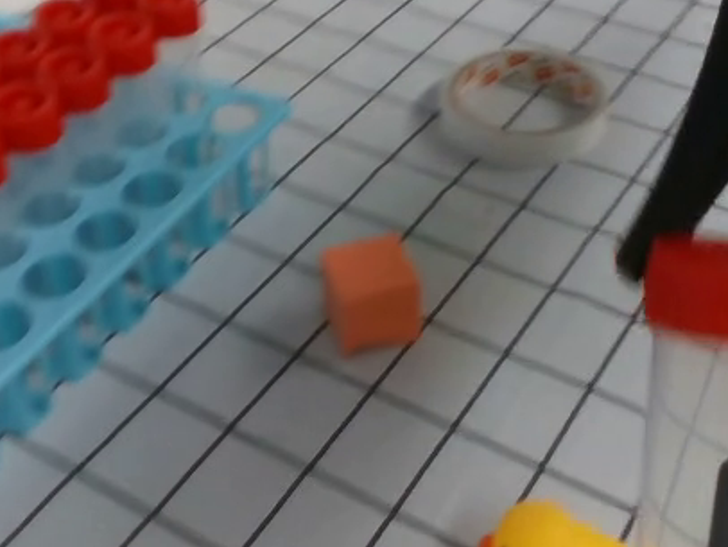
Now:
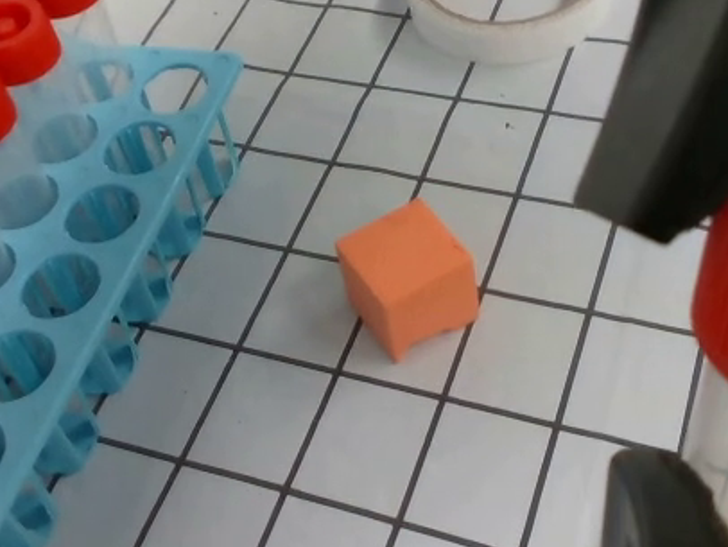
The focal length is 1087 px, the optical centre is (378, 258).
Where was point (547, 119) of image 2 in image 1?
[521, 210]
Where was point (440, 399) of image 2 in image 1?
[369, 390]
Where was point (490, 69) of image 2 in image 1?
[489, 166]
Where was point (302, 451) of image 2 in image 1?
[250, 404]
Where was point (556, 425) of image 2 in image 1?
[451, 429]
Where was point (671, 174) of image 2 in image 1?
moved
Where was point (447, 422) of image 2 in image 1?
[369, 407]
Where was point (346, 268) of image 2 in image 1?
[326, 279]
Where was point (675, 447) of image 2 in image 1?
[538, 463]
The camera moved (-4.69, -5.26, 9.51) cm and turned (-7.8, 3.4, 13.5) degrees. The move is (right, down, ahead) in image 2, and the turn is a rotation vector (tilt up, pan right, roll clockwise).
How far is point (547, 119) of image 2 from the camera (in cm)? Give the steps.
Match in image 1: (521, 210)
Lens distortion: small
Corrected for the turn = (521, 210) rotated by (7.8, -3.4, -13.5) degrees = (425, 37)
Disparity in x = 425 - 547 = -122 px
Pixels from centre = 425 - 378 = 47 px
Depth = (focal length * move right - pixels from centre * move ahead) / disparity = (1087 * (-4.69) - 47 * 9.51) / (-122) = (-5098.03 - 446.97) / (-122) = -5545 / (-122) = 45.5 cm
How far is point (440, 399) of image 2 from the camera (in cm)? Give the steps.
Match in image 1: (369, 390)
Lens distortion: small
Corrected for the turn = (369, 390) rotated by (7.8, -3.4, -13.5) degrees = (319, 249)
Disparity in y = 249 - 399 = -150 px
Pixels from centre = 249 - 258 = -9 px
Depth = (focal length * move down - pixels from centre * move ahead) / disparity = (1087 * (-5.26) - (-9) * 9.51) / (-150) = (-5717.62 - (-85.59)) / (-150) = -5632.03 / (-150) = 37.5 cm
